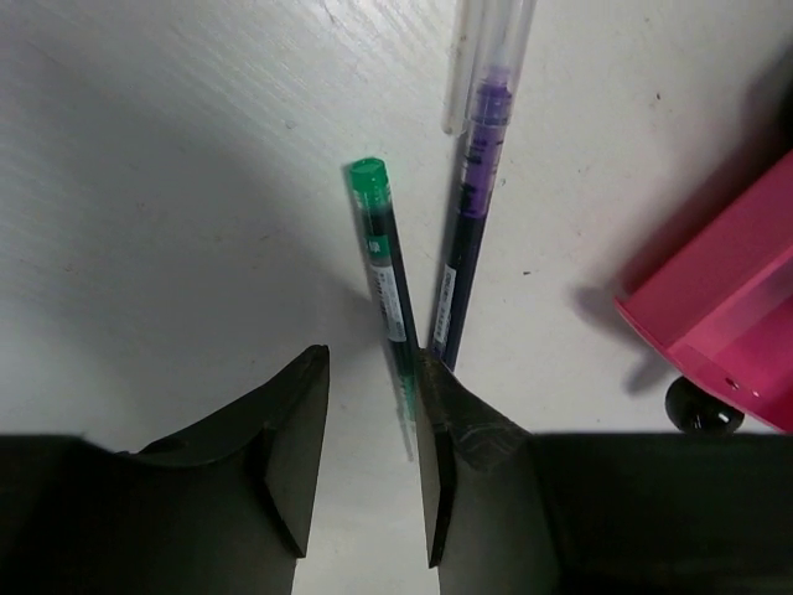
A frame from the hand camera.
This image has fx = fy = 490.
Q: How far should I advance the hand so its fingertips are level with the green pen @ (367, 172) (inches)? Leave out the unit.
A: 0.8
